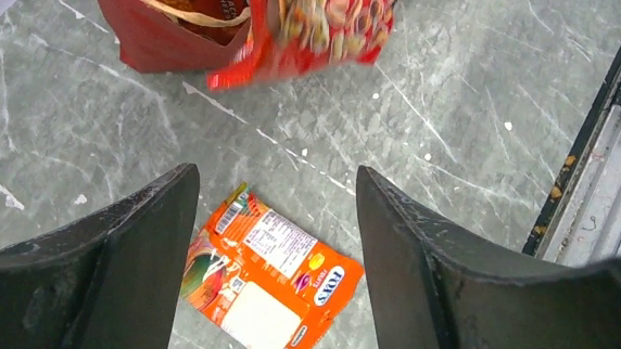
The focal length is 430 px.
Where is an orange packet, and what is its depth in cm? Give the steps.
Pixel: (264, 279)
Edges: (200, 232), (327, 329)
Span in the image = √((327 − 200)² + (329 − 232)²) = 160 px
Actual span ≈ 16.1 cm
Distance from the camera = focal length × actual span / span in the image = 430 × 16.1 / 160 = 43.3 cm
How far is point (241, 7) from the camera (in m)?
0.44
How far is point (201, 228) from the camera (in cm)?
45.0
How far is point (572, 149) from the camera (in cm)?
49.2
